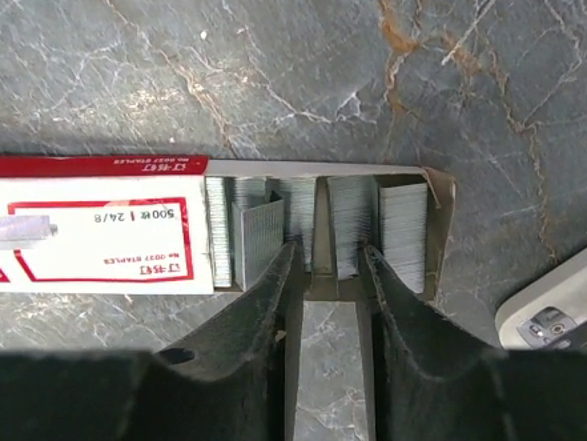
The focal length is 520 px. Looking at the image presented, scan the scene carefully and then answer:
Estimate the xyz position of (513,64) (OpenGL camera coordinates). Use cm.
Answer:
(5.3, 3.8, -12.0)

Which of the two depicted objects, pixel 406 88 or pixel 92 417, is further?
pixel 406 88

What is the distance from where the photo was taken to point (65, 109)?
0.14 m

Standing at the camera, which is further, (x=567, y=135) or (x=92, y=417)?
(x=567, y=135)

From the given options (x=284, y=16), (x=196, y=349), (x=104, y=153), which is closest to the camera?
(x=196, y=349)

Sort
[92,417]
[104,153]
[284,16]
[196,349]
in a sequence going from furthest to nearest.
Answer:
[104,153], [284,16], [196,349], [92,417]

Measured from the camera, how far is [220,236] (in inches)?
5.61

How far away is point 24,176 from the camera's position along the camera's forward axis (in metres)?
0.13

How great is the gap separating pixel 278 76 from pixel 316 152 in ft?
0.07

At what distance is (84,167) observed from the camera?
135 mm

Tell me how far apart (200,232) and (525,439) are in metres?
0.11

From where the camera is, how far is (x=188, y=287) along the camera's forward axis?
148 mm

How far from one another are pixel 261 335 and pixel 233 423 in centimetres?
3.4

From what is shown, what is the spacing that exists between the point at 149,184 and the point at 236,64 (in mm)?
37

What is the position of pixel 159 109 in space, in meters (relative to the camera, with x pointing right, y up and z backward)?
(-0.034, 0.028, -0.133)

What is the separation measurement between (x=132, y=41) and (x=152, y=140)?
0.084 feet

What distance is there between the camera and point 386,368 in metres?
0.08

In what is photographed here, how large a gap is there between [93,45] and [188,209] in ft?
0.15

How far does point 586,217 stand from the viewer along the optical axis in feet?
0.47

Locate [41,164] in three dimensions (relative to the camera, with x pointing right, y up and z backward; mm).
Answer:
(-63, 14, -136)

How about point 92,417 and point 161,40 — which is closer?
point 92,417

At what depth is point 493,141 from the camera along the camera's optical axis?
0.13 m

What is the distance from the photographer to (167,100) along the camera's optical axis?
0.13 m
